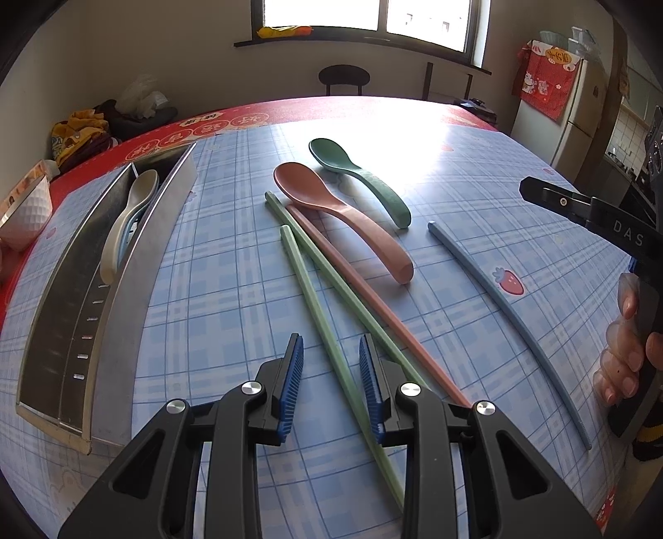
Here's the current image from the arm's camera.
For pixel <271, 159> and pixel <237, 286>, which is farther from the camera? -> pixel <271, 159>
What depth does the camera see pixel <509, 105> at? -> 48.4 inches
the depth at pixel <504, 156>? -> 13.3 inches
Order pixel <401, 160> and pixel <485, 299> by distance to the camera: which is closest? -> pixel <485, 299>
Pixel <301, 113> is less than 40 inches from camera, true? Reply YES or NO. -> YES
